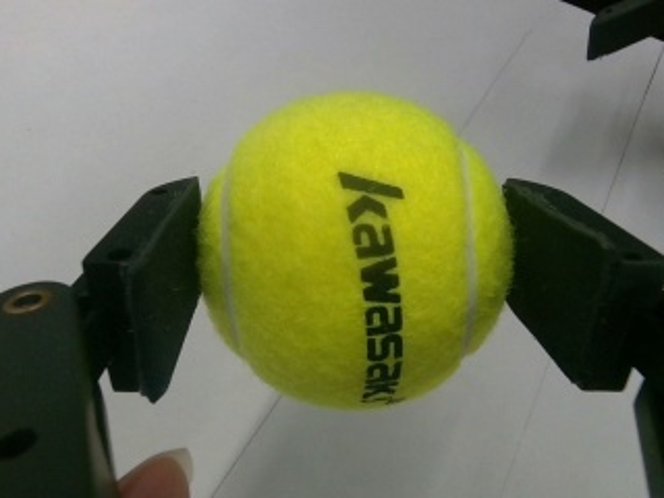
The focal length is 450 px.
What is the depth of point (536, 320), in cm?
8.9
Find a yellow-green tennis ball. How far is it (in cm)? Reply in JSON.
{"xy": [355, 229], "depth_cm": 6.2}
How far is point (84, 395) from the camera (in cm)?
5.4
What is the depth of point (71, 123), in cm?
24.0
